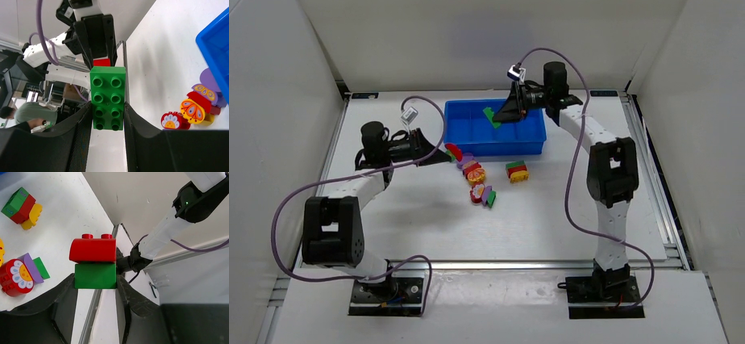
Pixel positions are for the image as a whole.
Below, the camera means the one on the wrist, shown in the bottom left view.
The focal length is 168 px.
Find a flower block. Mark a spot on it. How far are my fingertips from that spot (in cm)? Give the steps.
Where the fingertips would meet: pixel (96, 278), depth: about 14.9 cm
Flower block: pixel (17, 275), depth: about 28.2 cm
Ahead = object depth - fingertip depth = 28.2 - 14.9 = 13.3 cm
Right of the fingertips: about -13.8 cm
Down from the fingertips: about 1.0 cm
Distance = sqrt(ahead^2 + right^2 + down^2) = sqrt(13.3^2 + (-13.8)^2 + 1.0^2) = 19.2 cm
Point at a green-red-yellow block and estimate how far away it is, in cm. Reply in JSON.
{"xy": [21, 207], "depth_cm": 33.1}
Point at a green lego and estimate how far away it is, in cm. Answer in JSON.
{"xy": [95, 265], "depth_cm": 12.9}
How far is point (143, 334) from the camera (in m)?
0.052
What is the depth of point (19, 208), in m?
0.329
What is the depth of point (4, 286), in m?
0.278
